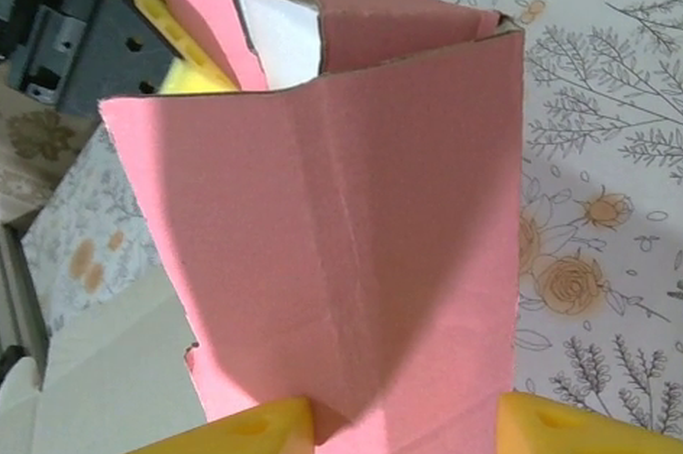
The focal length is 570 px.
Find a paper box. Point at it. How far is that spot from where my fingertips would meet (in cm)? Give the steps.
Where the fingertips would meet: pixel (403, 421), depth: about 9.3 cm
Paper box: pixel (329, 210), depth: about 7.6 cm
Ahead = object depth - fingertip depth = 7.6 - 9.3 = -1.7 cm
Right of the fingertips: about -1.0 cm
Down from the fingertips: about -3.5 cm
Total distance = sqrt(ahead^2 + right^2 + down^2) = sqrt((-1.7)^2 + (-1.0)^2 + (-3.5)^2) = 4.0 cm
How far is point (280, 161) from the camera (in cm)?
7.4
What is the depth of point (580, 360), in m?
0.244
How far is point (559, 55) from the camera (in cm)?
30.8
